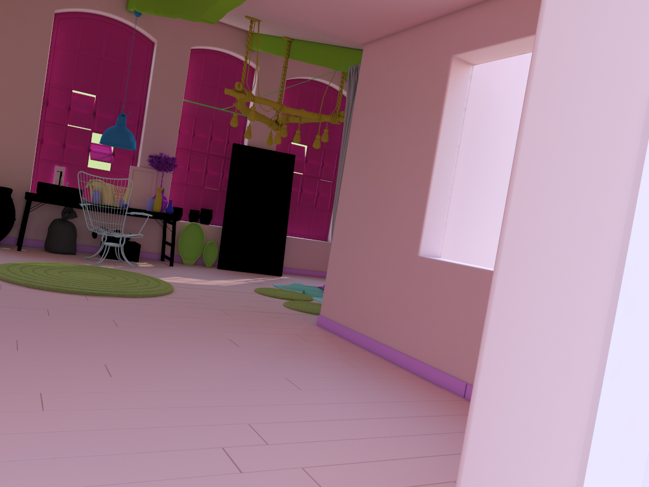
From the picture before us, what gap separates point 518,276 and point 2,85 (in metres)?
9.01

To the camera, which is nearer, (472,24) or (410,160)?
(472,24)

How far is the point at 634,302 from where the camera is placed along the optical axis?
82cm

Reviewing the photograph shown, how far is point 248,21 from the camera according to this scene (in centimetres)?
731

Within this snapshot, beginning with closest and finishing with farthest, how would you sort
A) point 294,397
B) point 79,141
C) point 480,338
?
1. point 294,397
2. point 480,338
3. point 79,141

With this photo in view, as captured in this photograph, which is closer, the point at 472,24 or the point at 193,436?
the point at 193,436

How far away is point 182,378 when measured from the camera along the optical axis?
11.2 feet

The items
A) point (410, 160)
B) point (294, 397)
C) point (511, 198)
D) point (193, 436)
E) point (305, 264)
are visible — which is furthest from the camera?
point (305, 264)

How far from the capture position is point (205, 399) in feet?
10.2

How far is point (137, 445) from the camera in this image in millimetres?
2410

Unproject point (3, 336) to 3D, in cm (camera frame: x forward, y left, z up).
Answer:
(368, 210, -57)

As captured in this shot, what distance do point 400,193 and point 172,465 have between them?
128 inches

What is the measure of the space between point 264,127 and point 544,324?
31.5 feet

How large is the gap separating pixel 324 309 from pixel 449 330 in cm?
187

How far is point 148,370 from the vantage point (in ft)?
11.4

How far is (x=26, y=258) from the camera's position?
7.27m

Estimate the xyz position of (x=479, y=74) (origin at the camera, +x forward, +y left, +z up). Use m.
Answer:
(4.81, -1.33, 1.50)

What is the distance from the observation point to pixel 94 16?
8.74 metres

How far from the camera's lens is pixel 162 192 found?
9.02 metres

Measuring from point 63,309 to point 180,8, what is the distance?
10.2 ft

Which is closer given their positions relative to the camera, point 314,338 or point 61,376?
point 61,376

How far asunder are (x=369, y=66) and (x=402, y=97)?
75 cm

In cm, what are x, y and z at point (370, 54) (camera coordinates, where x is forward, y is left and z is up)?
(562, -46, 196)
